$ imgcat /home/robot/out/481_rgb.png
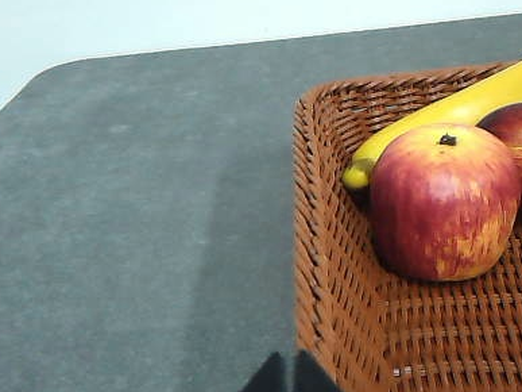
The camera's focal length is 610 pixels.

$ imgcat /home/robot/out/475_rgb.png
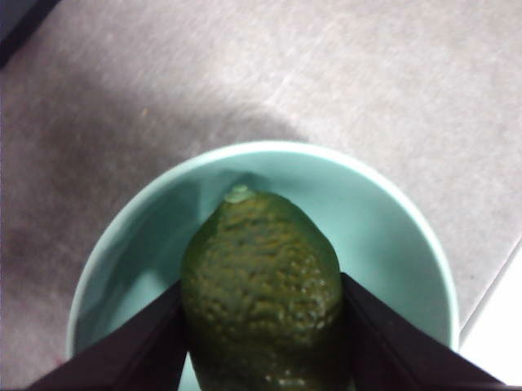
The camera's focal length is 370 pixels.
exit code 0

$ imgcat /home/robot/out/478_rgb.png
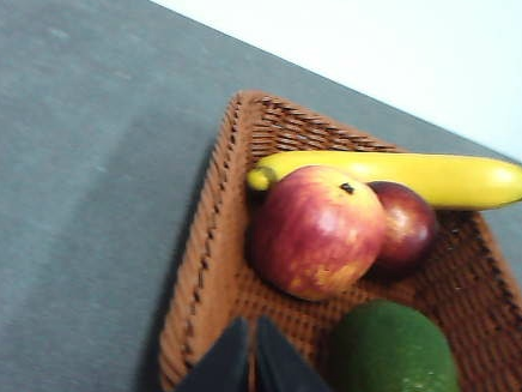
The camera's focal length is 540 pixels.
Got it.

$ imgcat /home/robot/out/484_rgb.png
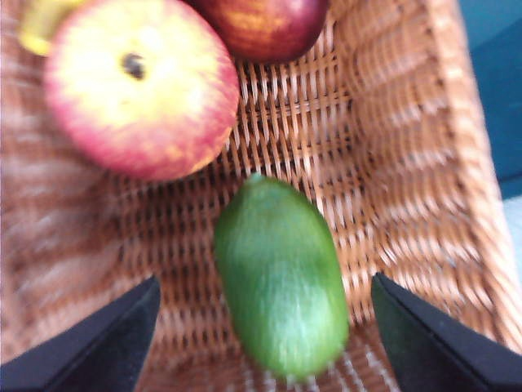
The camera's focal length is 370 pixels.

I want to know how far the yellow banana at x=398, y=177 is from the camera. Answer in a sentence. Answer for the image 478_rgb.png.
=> The yellow banana at x=398, y=177 lies at roughly 37.2 cm from the camera.
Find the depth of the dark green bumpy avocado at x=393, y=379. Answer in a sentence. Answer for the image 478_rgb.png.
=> The dark green bumpy avocado at x=393, y=379 lies at roughly 22.5 cm from the camera.
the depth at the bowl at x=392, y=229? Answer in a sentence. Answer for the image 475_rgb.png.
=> The distance between the lens and the bowl at x=392, y=229 is 13.2 cm.
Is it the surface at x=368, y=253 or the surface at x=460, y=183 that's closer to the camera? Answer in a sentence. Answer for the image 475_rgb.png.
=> Between the surface at x=368, y=253 and the surface at x=460, y=183, the lens is nearest to the surface at x=368, y=253.
